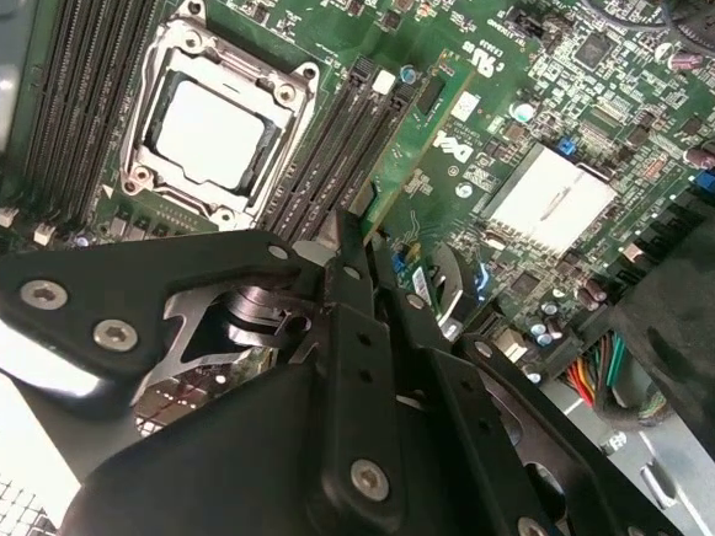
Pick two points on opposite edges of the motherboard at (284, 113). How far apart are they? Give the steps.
Physical span ≈ 31.8 cm
Edge pixels: (28, 57), (693, 204)
Apparent span = sqrt((693 - 28)^2 + (204 - 57)^2) = 681 px
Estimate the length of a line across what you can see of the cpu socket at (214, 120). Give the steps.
Physical span ≈ 7.6 cm
Edge pixels: (142, 84), (289, 158)
Apparent span = sqrt((289 - 142)^2 + (158 - 84)^2) = 165 px
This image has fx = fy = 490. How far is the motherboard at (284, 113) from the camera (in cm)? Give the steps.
Distance from the camera = focal length * physical span / apparent span = 490 * 31.8 / 681 = 22.9 cm
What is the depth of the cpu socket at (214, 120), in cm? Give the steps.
Distance from the camera = focal length * physical span / apparent span = 490 * 7.6 / 165 = 22.6 cm
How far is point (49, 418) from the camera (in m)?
0.069
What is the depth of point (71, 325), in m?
0.072
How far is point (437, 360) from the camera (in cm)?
10.2
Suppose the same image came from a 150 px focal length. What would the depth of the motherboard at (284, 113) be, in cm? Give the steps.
Distance from the camera = focal length * physical span / apparent span = 150 * 31.8 / 681 = 7.0 cm
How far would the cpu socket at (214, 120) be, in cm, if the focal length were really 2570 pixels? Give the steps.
Distance from the camera = focal length * physical span / apparent span = 2570 * 7.6 / 165 = 118.4 cm
